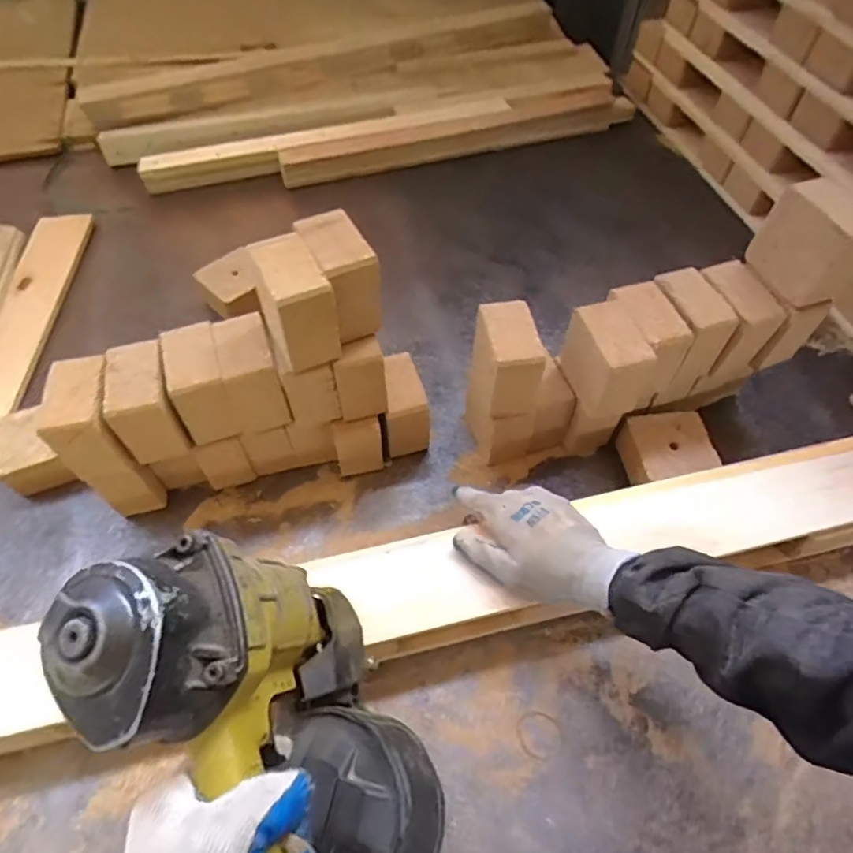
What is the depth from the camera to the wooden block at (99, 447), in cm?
60.9
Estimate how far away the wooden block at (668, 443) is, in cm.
67.8
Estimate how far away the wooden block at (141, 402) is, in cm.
58.3
